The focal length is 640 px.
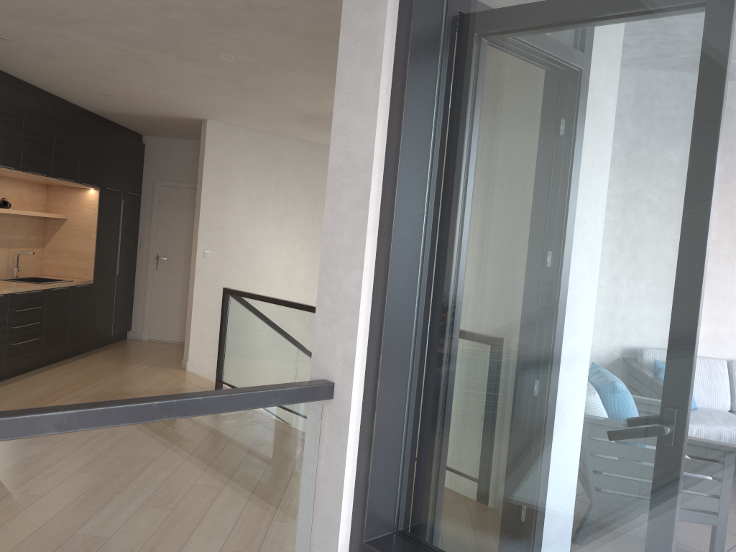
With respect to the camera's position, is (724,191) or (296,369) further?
(296,369)

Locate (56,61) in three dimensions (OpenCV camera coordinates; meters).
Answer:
(-2.37, -1.63, 4.86)

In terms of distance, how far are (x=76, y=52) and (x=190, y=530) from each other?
4.01m

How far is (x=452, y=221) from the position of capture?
1807mm

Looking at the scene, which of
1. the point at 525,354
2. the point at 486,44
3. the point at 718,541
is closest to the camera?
the point at 718,541

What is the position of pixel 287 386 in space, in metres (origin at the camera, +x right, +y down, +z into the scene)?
(-0.23, 0.31, 1.79)

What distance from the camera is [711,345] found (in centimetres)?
130

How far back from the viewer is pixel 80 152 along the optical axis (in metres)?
6.71

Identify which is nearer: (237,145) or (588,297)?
(588,297)

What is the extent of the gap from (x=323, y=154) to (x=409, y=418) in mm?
6309

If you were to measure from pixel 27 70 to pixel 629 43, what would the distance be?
5.24 meters

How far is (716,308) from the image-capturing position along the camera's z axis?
51.1 inches

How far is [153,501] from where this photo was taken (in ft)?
5.11

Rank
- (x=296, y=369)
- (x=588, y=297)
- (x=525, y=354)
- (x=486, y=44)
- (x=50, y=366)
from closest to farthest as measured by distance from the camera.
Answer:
1. (x=588, y=297)
2. (x=525, y=354)
3. (x=486, y=44)
4. (x=296, y=369)
5. (x=50, y=366)

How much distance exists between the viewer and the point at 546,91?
160 centimetres

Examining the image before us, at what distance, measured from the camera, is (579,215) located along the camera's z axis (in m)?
1.52

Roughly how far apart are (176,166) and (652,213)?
7.79m

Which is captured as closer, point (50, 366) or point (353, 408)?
point (353, 408)

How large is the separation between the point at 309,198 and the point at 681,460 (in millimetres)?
6727

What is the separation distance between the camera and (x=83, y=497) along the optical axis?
1.44 metres

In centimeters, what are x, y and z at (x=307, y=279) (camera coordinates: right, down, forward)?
(-75, 5, 788)

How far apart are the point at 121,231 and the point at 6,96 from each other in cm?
272

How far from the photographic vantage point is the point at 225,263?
23.2ft
